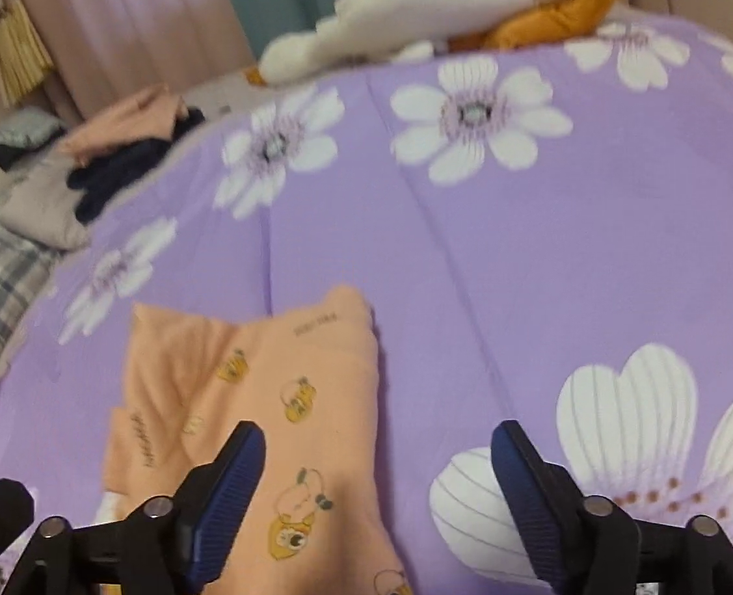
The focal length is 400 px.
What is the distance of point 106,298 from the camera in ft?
1.694

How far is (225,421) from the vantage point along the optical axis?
232mm

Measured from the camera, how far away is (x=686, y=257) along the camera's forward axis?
9.20 inches

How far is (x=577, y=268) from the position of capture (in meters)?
0.265

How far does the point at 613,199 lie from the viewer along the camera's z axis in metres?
0.303

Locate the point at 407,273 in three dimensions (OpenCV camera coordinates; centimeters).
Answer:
(3.3, -1.9, 32.2)

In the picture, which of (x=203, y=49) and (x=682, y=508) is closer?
(x=682, y=508)

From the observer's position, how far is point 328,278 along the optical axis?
350 mm

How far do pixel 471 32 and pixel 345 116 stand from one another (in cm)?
27.0

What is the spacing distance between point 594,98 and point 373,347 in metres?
0.453

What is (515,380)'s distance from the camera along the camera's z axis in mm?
222

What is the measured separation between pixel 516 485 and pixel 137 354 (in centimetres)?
22.0

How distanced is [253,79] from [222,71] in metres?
0.468

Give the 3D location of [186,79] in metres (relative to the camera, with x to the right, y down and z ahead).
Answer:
(-0.680, -0.830, 1.244)

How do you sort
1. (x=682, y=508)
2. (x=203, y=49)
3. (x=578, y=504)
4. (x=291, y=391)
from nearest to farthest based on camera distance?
1. (x=578, y=504)
2. (x=682, y=508)
3. (x=291, y=391)
4. (x=203, y=49)

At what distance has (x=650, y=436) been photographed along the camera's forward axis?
165 mm

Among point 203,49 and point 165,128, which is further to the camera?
point 203,49

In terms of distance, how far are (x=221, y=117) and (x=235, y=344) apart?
646mm

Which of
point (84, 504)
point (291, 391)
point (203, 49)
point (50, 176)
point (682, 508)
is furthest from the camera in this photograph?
point (203, 49)

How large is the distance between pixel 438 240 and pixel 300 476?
226 millimetres

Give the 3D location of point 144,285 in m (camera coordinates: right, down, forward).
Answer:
(-0.306, -0.021, 0.493)

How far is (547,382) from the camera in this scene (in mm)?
214

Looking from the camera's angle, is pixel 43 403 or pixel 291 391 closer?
pixel 291 391
